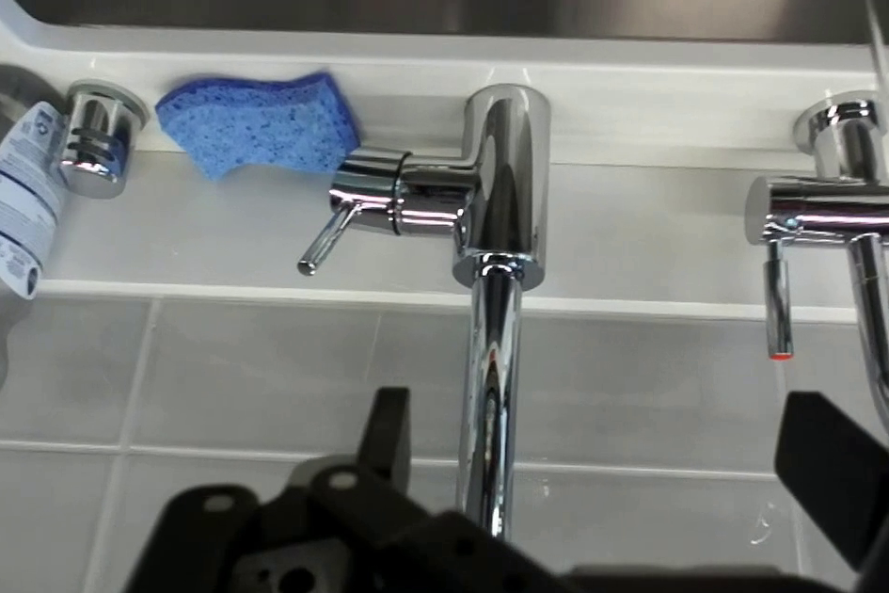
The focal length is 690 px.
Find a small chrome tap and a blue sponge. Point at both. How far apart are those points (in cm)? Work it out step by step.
Small chrome tap: at (471, 199), depth ≈ 38.5 cm
Blue sponge: at (237, 120), depth ≈ 41.5 cm
Offset in the image plane ≈ 15.0 cm
Depth offset = 41.5 − 38.5 = 3.0 cm
Straight-line distance = √(offset in the image plane² + depth offset²) = √(15.0² + 3.0²) = 15.3 cm
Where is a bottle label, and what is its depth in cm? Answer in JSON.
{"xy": [20, 200], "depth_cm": 39.2}
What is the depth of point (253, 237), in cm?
45.4
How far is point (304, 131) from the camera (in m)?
0.423
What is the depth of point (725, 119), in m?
0.422
